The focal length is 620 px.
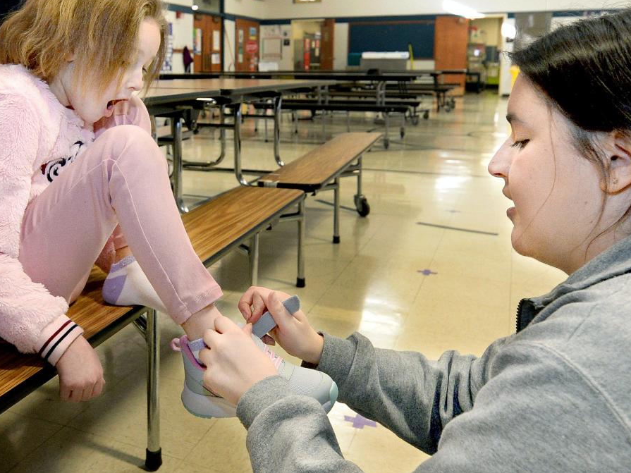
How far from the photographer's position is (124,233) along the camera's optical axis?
43.1 inches

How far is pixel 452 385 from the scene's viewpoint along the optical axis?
853 millimetres

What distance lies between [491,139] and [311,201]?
4.20 meters

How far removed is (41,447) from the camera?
1.44 meters

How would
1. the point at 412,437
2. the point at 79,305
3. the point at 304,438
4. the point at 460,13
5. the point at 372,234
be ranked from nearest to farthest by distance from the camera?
the point at 304,438
the point at 412,437
the point at 79,305
the point at 372,234
the point at 460,13

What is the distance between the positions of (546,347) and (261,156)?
18.5 feet

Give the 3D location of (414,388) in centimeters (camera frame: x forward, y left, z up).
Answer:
(85, -14, -21)

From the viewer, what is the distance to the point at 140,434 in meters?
1.51

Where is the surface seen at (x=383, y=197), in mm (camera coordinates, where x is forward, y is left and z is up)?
(4301, -472, 271)

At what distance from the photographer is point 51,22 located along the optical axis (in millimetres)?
1156

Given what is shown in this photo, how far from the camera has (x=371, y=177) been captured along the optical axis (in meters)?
4.98

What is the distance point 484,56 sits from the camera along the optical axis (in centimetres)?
1828

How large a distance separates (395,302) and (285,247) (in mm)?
876

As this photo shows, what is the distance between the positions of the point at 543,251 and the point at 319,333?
385 millimetres

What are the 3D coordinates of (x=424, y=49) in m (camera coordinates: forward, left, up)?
(14.96, -2.59, 4.45)

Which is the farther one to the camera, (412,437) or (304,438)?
(412,437)

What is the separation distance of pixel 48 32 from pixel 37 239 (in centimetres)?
38

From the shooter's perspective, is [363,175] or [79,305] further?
[363,175]

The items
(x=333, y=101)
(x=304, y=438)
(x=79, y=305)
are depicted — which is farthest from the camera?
(x=333, y=101)

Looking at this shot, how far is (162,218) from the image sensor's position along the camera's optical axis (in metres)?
1.08

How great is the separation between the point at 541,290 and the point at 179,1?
36.7ft

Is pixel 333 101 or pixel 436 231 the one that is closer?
pixel 436 231

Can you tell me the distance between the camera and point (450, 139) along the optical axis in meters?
7.58
